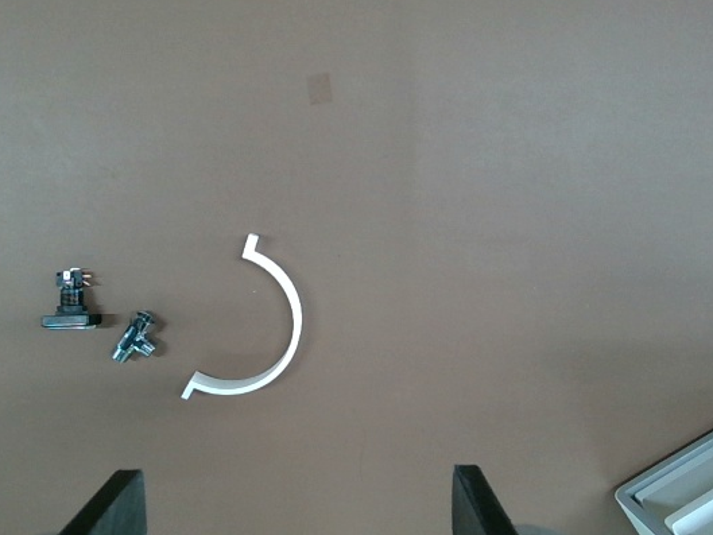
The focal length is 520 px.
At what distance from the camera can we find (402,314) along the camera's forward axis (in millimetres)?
580

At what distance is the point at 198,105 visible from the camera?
547mm

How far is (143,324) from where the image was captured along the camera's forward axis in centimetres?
56.2

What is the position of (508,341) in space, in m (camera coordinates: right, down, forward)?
(0.170, 0.083, 0.589)

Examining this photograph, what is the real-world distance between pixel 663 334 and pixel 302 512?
0.460 m

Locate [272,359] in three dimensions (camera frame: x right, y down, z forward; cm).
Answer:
(-9.4, 10.3, 58.1)

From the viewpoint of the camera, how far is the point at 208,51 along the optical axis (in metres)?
0.541

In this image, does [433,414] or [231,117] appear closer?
[231,117]

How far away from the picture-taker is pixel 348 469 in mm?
598

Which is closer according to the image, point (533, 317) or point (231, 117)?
point (231, 117)

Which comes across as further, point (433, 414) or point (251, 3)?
point (433, 414)

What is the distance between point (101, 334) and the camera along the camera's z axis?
0.570 meters

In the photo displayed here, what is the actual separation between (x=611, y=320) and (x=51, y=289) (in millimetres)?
623

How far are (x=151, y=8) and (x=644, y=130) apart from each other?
0.532m

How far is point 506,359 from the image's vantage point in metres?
0.591

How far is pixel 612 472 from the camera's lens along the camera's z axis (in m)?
0.610

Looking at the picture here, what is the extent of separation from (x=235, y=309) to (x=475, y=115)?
332 mm

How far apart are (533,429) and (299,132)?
423 mm

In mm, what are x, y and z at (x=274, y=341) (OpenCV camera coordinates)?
(-92, 83, 578)

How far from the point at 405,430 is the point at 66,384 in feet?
1.278

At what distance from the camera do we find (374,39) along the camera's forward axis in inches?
21.52
